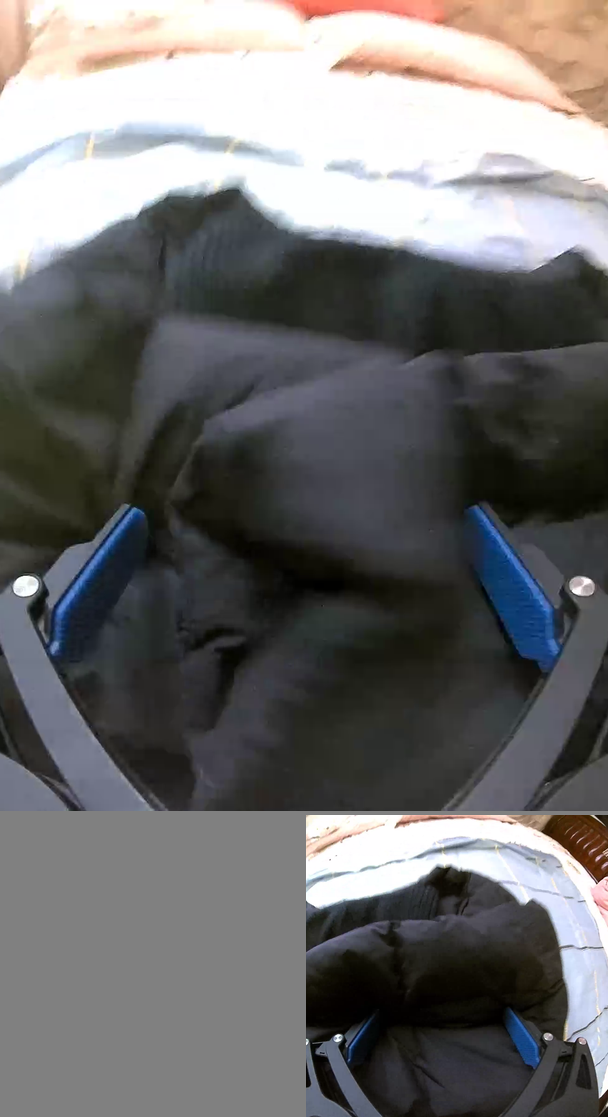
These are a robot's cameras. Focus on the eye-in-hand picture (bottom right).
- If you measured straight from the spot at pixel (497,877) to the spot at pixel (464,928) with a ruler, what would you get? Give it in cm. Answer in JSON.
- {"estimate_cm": 24.8}
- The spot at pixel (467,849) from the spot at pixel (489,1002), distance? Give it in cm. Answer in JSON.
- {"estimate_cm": 38.6}
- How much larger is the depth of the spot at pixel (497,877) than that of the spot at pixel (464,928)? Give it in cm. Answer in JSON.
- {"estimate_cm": 16.5}
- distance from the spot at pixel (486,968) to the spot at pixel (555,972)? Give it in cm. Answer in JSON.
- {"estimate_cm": 6.3}
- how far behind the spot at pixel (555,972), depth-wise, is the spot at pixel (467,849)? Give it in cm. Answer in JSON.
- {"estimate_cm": 19.2}
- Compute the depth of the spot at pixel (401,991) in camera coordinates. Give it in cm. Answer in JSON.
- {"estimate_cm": 8.8}
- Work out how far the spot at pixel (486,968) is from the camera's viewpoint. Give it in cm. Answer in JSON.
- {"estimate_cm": 8.9}
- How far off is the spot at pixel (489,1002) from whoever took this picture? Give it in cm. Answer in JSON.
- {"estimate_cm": 9.9}
